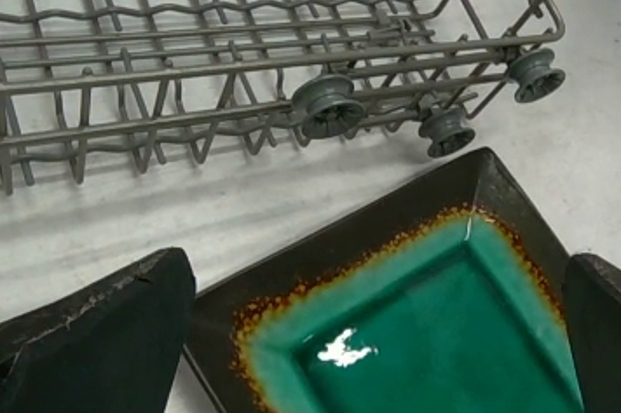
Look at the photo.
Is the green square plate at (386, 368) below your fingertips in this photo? yes
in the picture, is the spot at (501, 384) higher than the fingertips no
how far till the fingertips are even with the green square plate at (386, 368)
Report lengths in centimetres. 6.2 cm
